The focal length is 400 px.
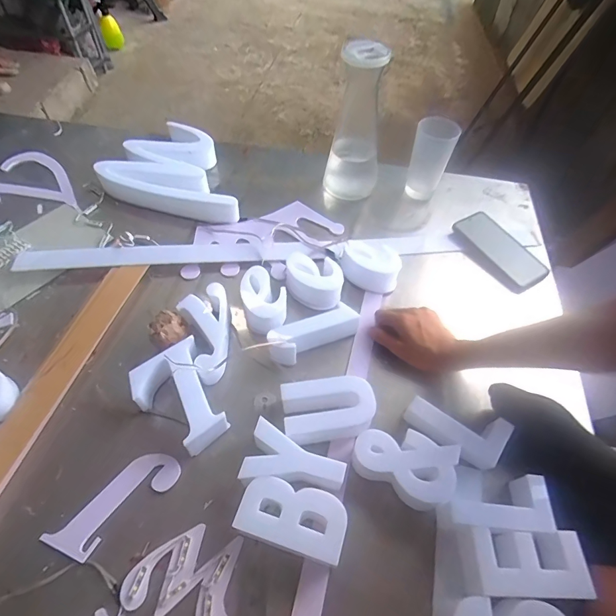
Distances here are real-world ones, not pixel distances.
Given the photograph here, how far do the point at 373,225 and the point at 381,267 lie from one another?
0.544 ft

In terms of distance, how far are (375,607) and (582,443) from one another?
29.3cm

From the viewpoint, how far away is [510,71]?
2016 mm

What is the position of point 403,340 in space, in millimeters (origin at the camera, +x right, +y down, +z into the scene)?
(129, 44, 538)

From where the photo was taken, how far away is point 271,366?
1.788ft

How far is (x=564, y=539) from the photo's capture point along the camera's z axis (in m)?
0.402

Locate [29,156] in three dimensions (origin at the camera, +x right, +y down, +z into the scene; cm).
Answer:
(-57.6, -31.3, 81.9)

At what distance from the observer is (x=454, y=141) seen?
69.8 centimetres

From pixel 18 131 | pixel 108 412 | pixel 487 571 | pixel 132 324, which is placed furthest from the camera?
pixel 18 131

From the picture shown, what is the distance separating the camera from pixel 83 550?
0.413 metres

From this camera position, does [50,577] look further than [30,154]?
No

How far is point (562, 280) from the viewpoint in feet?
4.506

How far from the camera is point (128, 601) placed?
1.255 ft

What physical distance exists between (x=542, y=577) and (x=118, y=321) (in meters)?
0.595

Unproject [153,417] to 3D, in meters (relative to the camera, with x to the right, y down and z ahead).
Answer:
(-0.197, 0.140, 0.505)

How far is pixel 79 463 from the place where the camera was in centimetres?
46.7

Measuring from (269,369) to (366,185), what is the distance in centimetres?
42.6

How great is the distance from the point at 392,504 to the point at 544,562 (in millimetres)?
153

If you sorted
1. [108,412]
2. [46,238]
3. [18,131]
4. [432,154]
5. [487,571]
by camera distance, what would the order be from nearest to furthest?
[487,571] → [108,412] → [46,238] → [432,154] → [18,131]

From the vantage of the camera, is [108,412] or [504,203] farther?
[504,203]

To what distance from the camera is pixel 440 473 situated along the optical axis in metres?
0.436

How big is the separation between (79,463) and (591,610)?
1.819ft
